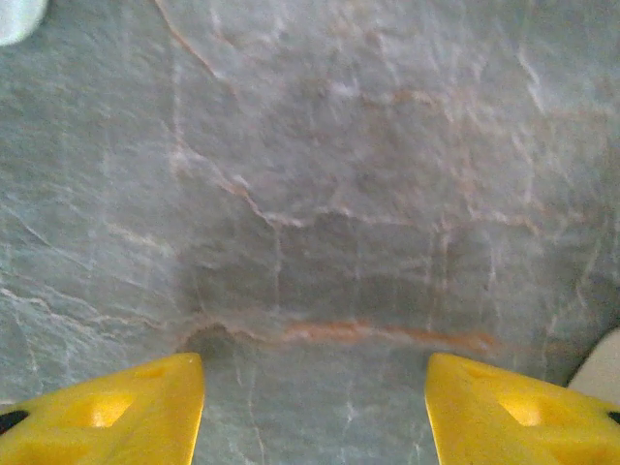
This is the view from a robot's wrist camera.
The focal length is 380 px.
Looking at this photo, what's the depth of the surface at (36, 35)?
8.0 cm, roughly.
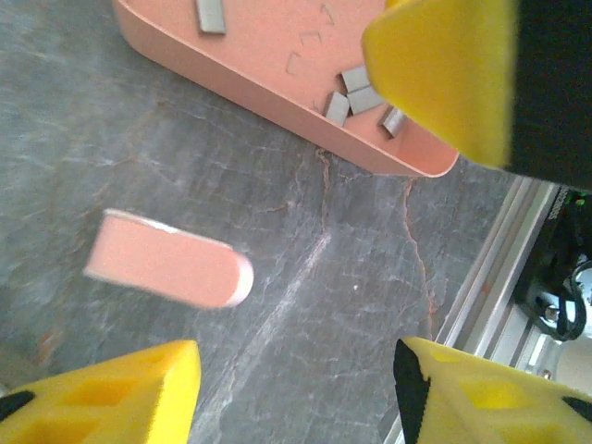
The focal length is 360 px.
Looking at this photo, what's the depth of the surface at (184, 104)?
17.5 cm, roughly.
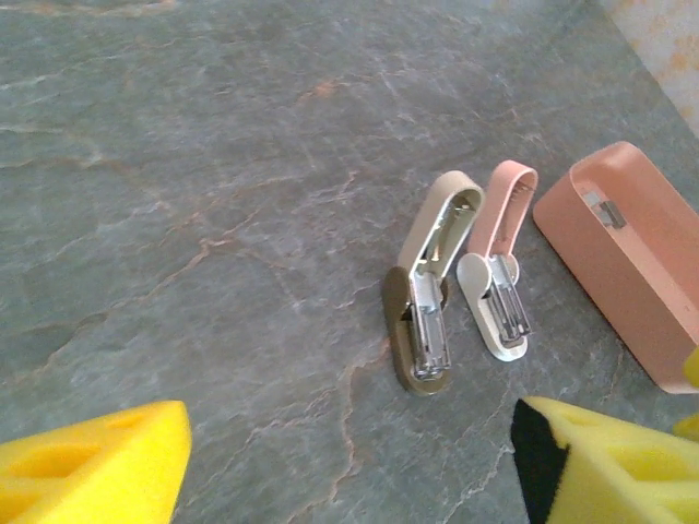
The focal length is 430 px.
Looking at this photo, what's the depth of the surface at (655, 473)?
6.9 cm, roughly.
